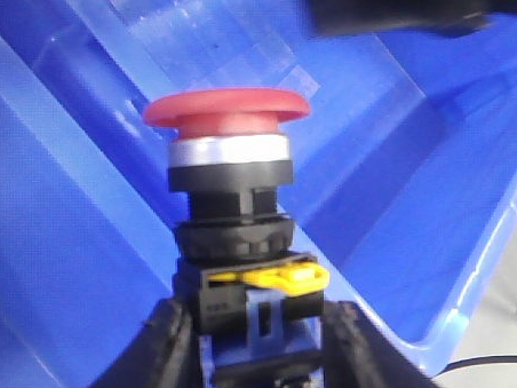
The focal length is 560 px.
Question: Estimate the camera's range to the red mushroom button at x=227, y=107.
a: 110 mm
b: 191 mm
c: 63 mm
Answer: a

Question: Length of the red mushroom button at x=227, y=107?
a: 86 mm
b: 34 mm
c: 54 mm
Answer: b

Question: The red mushroom button at x=227, y=107 and the blue crate at x=25, y=191: distance?
a: 142 mm
b: 75 mm
c: 271 mm
Answer: a

Question: distance from camera to the blue crate at x=25, y=191?
a: 1002 mm
b: 223 mm
c: 2122 mm
d: 473 mm
Answer: b

